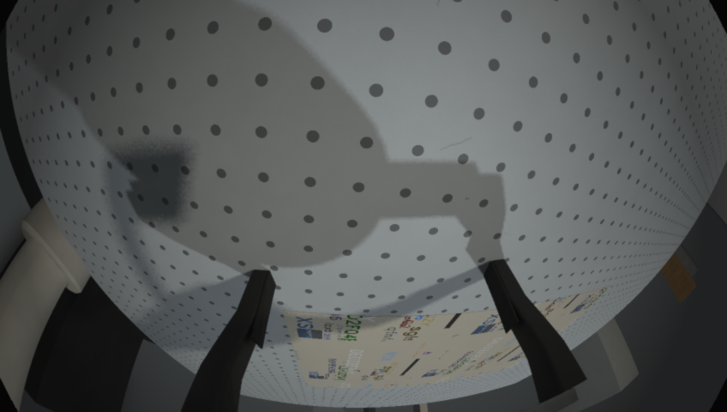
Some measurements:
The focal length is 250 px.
how much do we shift the wrist sideways to center the fingers on the sheet of paper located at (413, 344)
Give it in millimetres.
=> right by 28
